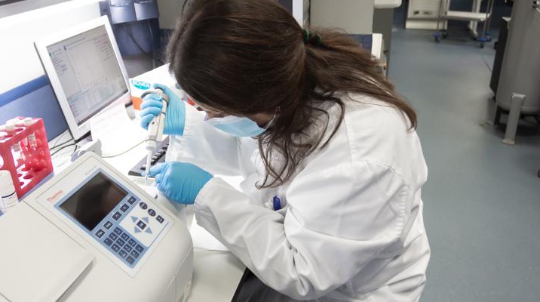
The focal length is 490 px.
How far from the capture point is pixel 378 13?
157 inches

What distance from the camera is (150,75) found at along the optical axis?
2.04 metres

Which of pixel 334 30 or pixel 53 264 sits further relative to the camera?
pixel 334 30

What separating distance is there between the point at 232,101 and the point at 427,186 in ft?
7.25

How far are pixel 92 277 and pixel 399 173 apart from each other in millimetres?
614

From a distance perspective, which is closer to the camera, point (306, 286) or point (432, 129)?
point (306, 286)

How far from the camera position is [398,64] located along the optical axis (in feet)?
17.7

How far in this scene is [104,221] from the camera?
2.85 ft

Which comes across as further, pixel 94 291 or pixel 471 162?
pixel 471 162

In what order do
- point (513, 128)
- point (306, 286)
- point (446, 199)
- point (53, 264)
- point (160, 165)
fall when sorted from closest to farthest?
point (53, 264) → point (306, 286) → point (160, 165) → point (446, 199) → point (513, 128)

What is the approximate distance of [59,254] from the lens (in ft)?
2.44

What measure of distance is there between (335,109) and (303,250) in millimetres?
313

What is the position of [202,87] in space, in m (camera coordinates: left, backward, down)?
(0.14, -1.00, -0.13)

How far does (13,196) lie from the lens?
36.1 inches

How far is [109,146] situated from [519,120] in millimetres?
3180

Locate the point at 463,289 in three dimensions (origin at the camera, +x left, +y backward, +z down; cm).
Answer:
(-82, -213, 59)

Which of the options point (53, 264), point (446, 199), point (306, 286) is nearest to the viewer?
point (53, 264)

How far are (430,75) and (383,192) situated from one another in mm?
4324

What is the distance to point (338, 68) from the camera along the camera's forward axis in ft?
3.78

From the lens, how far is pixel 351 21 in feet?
8.38

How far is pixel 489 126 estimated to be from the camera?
380 centimetres

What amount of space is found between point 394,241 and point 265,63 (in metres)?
0.45

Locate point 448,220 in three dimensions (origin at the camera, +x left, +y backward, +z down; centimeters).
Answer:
(-93, -263, 37)
